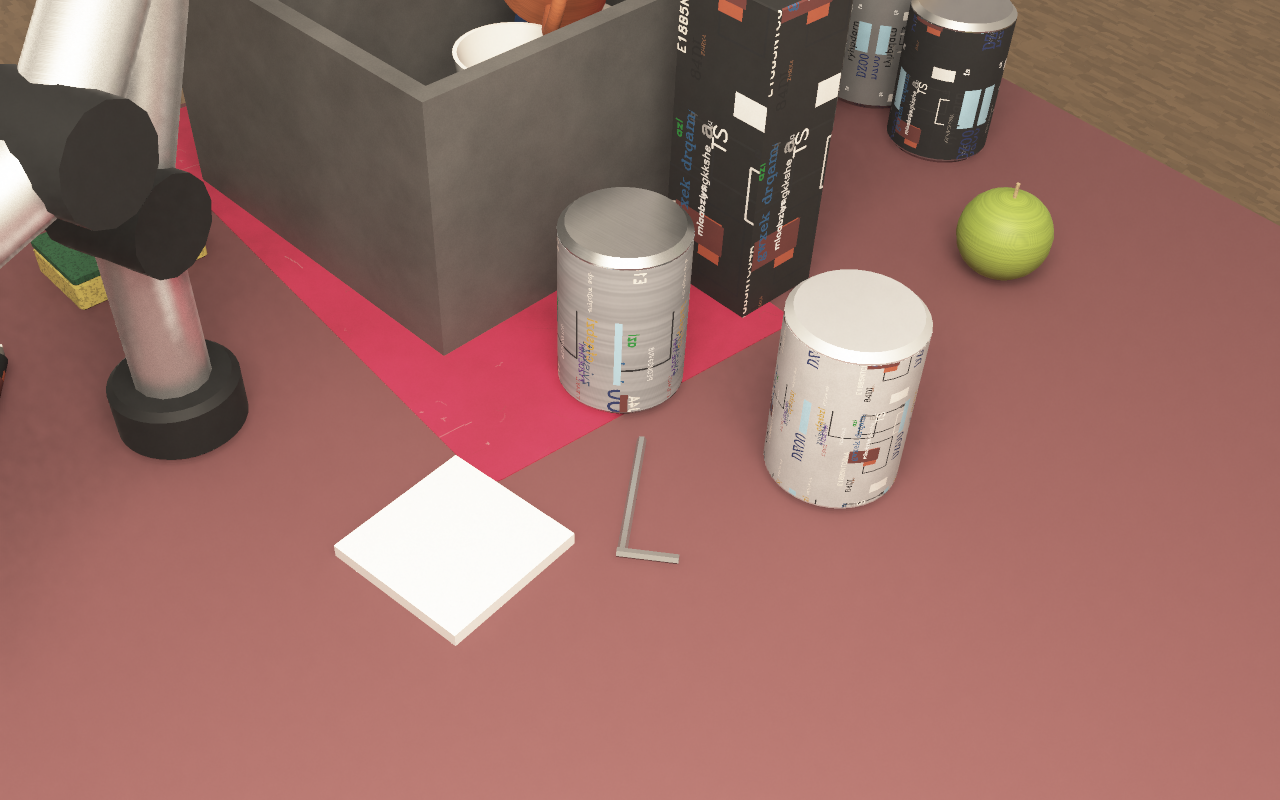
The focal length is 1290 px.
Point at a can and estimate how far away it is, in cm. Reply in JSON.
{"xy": [845, 386], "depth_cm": 62.8}
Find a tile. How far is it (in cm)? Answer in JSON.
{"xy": [454, 548], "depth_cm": 65.1}
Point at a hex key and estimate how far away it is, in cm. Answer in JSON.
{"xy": [629, 515], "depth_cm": 67.6}
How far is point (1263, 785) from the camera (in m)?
0.577
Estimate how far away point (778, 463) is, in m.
0.689
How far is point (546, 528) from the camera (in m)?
0.663
